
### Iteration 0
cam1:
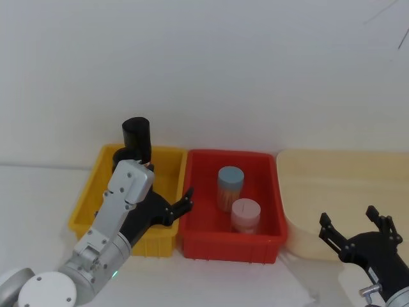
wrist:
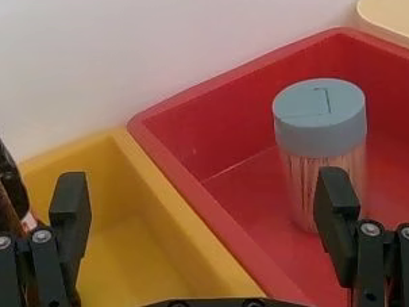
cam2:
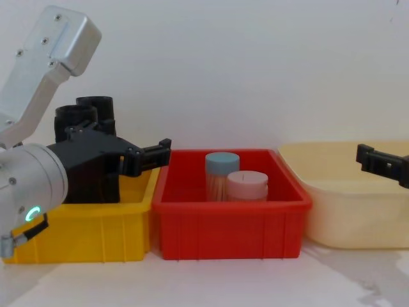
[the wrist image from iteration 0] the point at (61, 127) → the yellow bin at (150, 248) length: 9.7 centimetres

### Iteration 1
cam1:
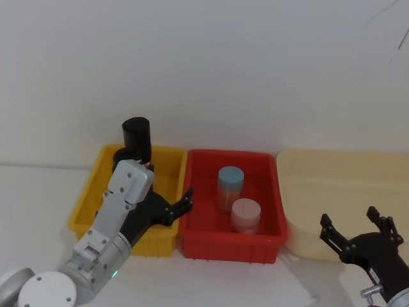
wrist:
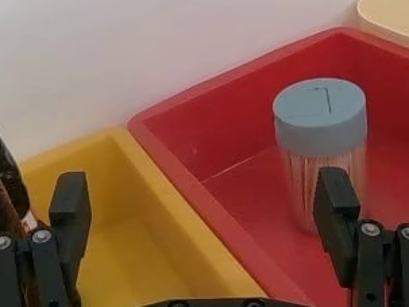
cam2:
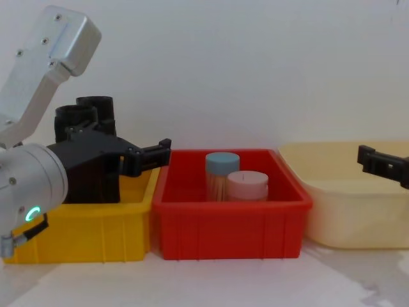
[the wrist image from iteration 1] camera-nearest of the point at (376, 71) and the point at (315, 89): the point at (315, 89)
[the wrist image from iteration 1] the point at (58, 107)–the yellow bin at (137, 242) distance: 10.3 centimetres
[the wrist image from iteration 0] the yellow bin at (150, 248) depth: 34.9 centimetres
